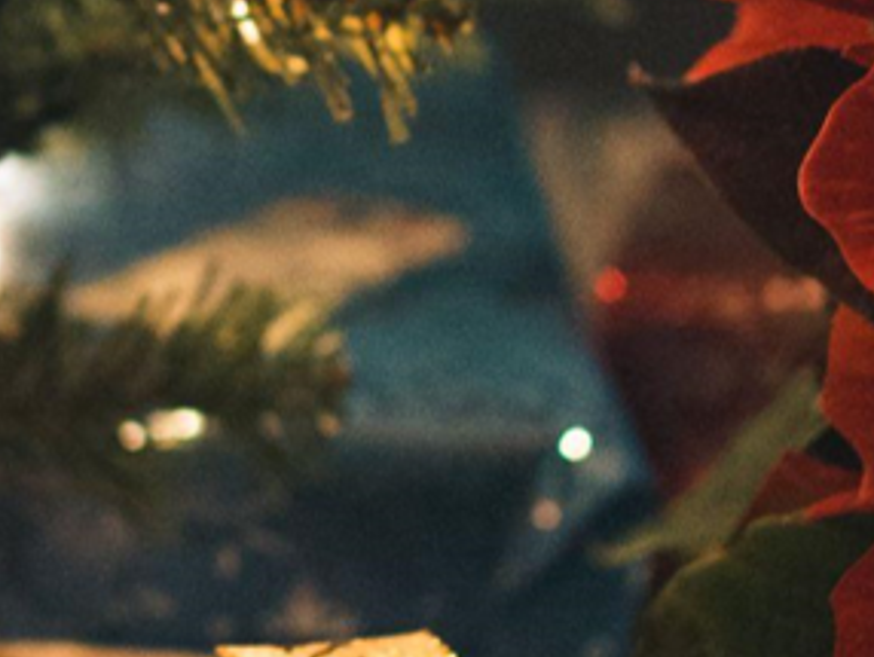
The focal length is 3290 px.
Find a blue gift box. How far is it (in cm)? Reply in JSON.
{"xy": [417, 435], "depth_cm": 67.6}
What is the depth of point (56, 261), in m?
0.775
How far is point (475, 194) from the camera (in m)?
0.824
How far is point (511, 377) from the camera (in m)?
0.705
